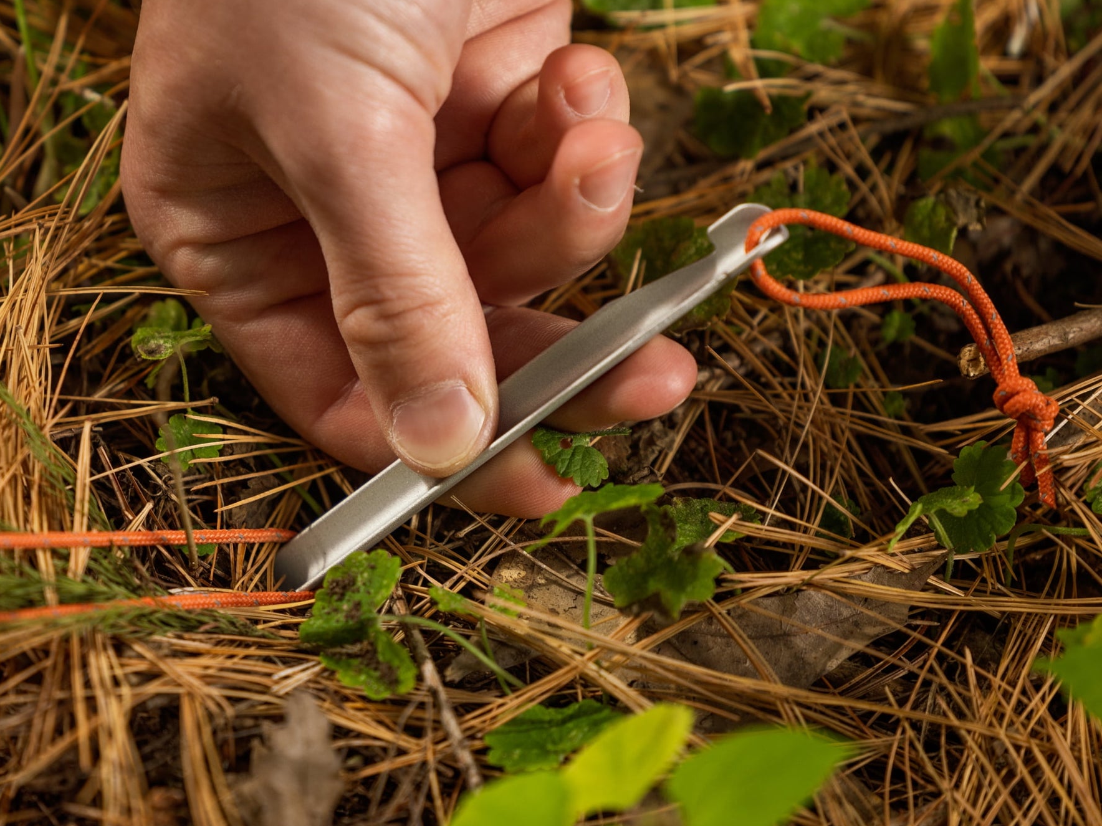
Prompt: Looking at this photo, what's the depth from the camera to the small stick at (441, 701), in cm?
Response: 19.7 cm

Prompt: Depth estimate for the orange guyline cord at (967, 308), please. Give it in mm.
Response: 233 mm

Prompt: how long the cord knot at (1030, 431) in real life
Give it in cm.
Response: 2.1 cm

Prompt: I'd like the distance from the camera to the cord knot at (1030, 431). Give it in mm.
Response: 222 mm

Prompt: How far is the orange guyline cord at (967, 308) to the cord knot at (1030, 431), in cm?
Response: 2.2 cm

